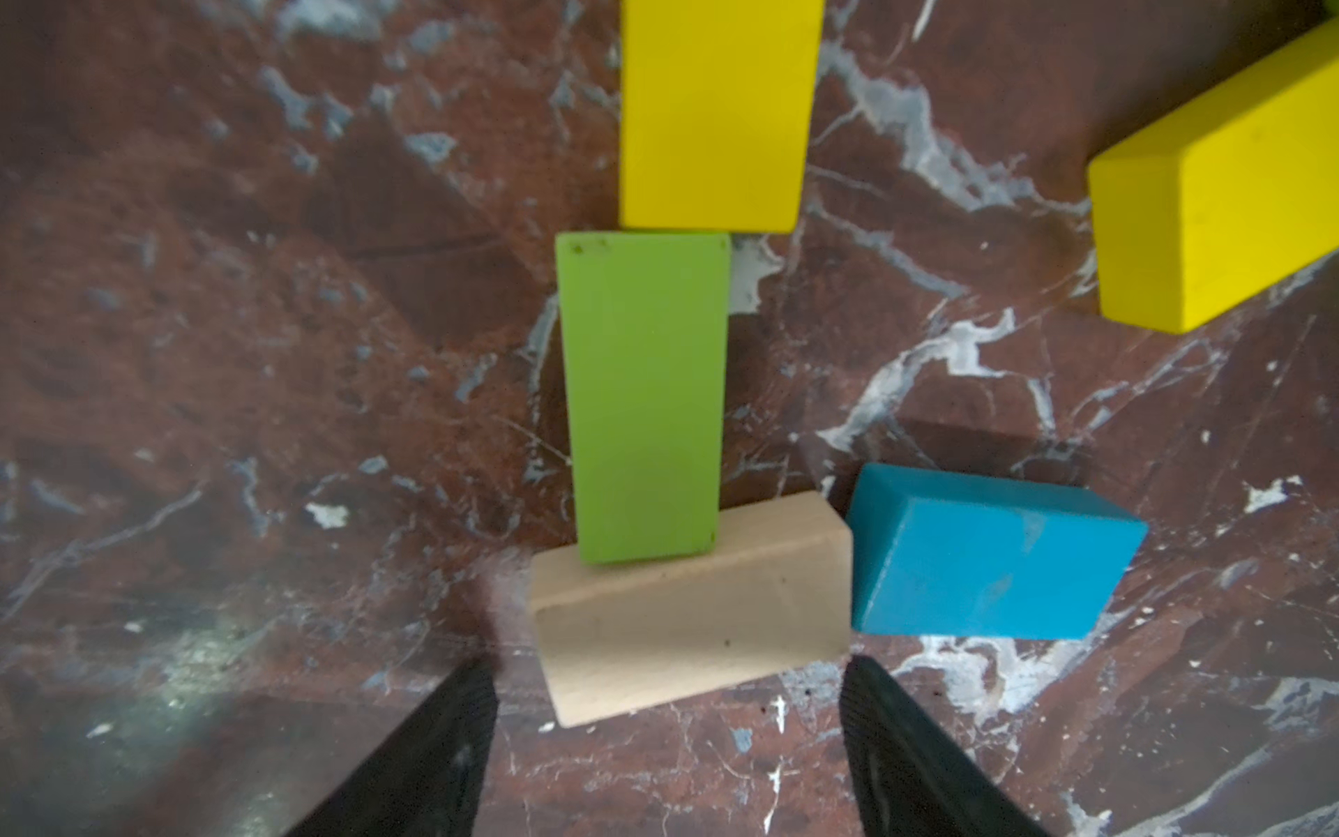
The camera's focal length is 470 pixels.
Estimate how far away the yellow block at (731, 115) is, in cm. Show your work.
Actual size ~ 2.5 cm
Edge pixels: (622, 114), (810, 117)
Apparent size = sqrt((810 - 622)**2 + (117 - 114)**2) = 188 px
Distance from the camera = focal length * actual size / apparent size = 470 * 2.5 / 188 = 6.2 cm
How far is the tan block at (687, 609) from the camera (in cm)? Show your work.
Actual size ~ 5.9 cm
Edge pixels: (536, 644), (851, 572)
Apparent size = sqrt((851 - 536)**2 + (644 - 572)**2) = 323 px
Distance from the camera = focal length * actual size / apparent size = 470 * 5.9 / 323 = 8.6 cm
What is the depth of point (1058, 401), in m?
0.101
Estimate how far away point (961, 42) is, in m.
0.074
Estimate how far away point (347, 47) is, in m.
0.062
